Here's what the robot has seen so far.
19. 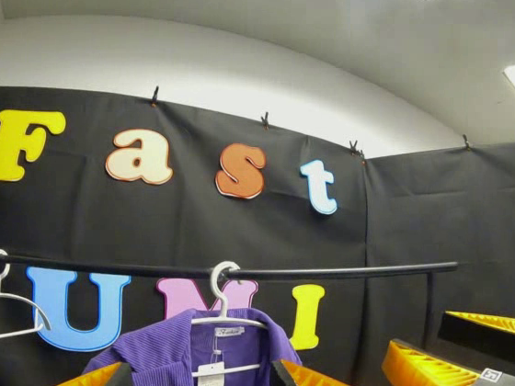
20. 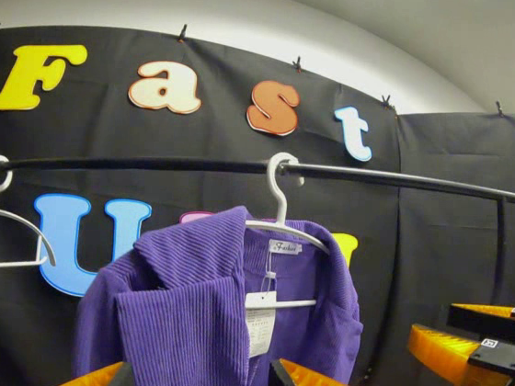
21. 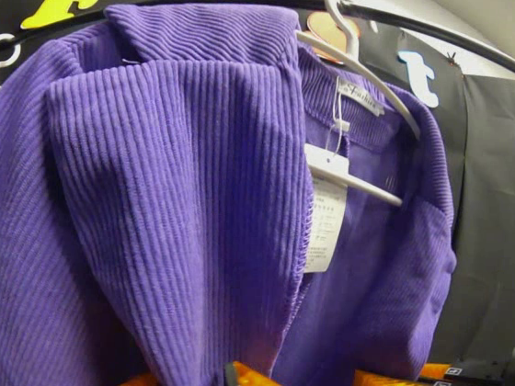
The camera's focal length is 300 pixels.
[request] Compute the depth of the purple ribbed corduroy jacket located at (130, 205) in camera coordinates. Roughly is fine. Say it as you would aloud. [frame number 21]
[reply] Three inches.
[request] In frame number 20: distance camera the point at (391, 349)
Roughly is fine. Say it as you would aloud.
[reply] Thirty-five inches.
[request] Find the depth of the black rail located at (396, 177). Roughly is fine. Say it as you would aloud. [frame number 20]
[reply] Thirteen inches.
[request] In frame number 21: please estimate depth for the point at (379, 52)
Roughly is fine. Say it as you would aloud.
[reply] Thirty-three inches.
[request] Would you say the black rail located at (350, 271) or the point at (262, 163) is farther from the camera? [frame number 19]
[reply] The point at (262, 163).
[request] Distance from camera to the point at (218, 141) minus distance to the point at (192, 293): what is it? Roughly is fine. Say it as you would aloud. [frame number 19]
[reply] Thirteen inches.
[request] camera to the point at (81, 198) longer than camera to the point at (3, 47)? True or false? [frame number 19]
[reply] False.
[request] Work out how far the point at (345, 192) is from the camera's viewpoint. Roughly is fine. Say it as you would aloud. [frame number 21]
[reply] Eight inches.
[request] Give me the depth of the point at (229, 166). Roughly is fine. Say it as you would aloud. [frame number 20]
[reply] Thirteen inches.
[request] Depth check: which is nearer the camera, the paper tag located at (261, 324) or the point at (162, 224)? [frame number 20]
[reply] The paper tag located at (261, 324).
